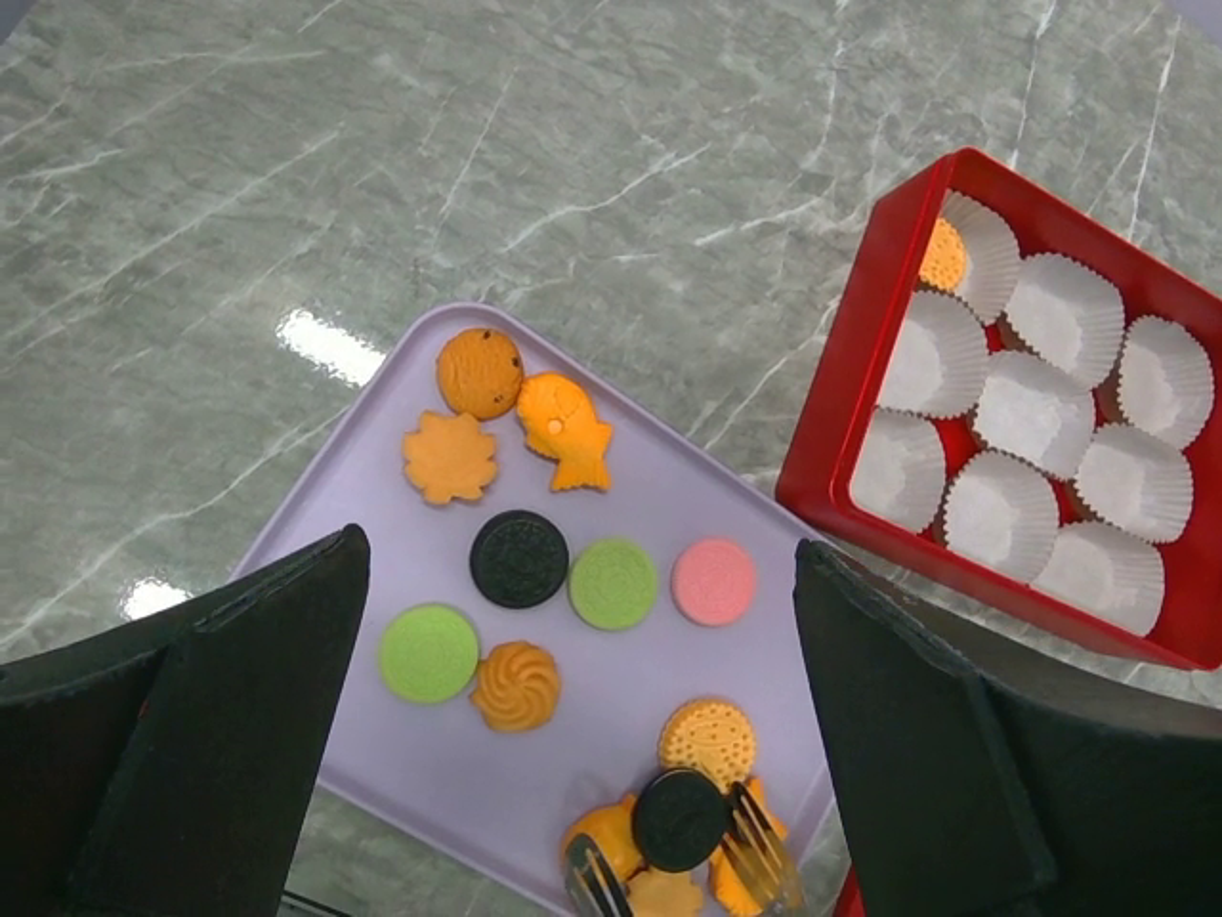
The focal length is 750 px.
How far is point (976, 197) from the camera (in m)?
0.407
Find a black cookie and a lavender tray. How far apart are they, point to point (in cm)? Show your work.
Black cookie: pixel (682, 820), depth ≈ 34.5 cm
Lavender tray: pixel (365, 505), depth ≈ 34.0 cm
Difference in the image plane ≈ 20.6 cm
Depth difference = 34.5 - 34.0 = 0.5 cm
Distance = √(difference in the image plane² + depth difference²) = √(20.6² + 0.5²) = 20.6 cm
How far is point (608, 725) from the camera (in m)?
0.363
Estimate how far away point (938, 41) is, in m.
0.447
